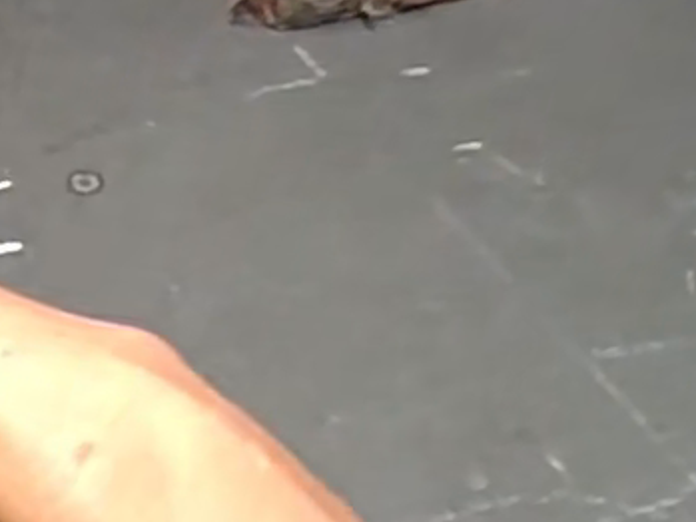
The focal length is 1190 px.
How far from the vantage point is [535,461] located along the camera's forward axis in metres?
0.313

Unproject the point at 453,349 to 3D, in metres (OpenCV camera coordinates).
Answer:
(0.030, 0.025, 0.344)

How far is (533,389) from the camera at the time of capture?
334 millimetres

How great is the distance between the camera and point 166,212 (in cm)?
37.8

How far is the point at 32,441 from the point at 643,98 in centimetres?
32.7

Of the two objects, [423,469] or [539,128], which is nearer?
[423,469]

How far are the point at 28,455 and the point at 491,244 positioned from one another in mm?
240

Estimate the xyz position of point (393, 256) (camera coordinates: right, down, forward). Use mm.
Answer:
(14, -2, 373)

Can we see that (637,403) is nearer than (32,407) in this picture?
No

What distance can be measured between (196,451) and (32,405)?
25 mm

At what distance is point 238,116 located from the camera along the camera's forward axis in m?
0.420

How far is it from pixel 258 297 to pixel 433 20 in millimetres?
182

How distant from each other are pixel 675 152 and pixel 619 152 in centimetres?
1.9

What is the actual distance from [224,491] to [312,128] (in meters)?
0.263

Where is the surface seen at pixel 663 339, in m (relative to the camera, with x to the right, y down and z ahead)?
(0.091, 0.023, 0.356)

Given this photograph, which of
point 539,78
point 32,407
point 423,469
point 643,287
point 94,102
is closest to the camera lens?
point 32,407

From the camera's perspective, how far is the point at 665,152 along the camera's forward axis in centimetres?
42.2

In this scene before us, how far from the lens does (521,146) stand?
0.421m

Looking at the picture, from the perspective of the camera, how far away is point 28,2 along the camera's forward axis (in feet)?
1.512

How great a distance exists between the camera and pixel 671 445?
1.067ft

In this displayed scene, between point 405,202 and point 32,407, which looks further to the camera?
point 405,202

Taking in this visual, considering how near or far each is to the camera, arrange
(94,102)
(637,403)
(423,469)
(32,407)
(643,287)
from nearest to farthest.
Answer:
(32,407) → (423,469) → (637,403) → (643,287) → (94,102)

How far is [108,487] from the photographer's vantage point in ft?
0.543
